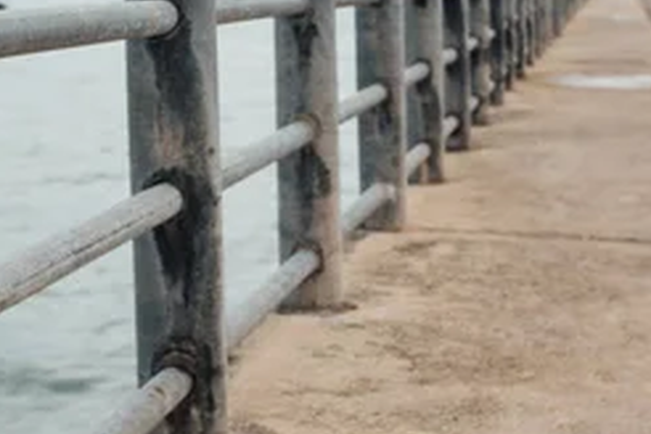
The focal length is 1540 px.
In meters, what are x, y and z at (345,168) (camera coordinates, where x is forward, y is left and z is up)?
(16.60, -0.21, 0.53)

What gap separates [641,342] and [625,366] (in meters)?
0.26

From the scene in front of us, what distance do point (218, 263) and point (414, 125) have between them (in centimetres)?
427

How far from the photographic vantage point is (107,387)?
7.90m

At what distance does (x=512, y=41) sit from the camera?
12682mm

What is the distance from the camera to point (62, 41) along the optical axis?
247 cm

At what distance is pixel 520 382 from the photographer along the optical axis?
3849mm

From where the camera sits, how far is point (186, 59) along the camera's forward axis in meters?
3.05

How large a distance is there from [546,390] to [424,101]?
12.0 ft

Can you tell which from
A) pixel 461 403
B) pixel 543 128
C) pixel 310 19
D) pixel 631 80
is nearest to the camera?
pixel 461 403

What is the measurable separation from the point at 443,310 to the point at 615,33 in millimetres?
18477

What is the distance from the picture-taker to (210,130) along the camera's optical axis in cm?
312

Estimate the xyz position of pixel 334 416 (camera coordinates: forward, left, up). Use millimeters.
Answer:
(3548, -20, -453)

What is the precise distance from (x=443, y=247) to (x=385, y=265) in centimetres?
41

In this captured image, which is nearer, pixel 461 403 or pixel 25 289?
pixel 25 289

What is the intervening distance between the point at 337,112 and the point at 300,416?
1.44 meters

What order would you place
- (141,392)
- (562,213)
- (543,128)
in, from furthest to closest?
(543,128) > (562,213) > (141,392)

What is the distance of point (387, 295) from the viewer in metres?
4.85

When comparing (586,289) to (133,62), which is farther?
(586,289)

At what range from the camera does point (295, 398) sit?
3.69 metres

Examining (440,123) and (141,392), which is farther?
(440,123)

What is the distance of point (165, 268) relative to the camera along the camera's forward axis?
10.3ft

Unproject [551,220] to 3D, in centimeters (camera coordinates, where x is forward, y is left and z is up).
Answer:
(625, -91, -1)
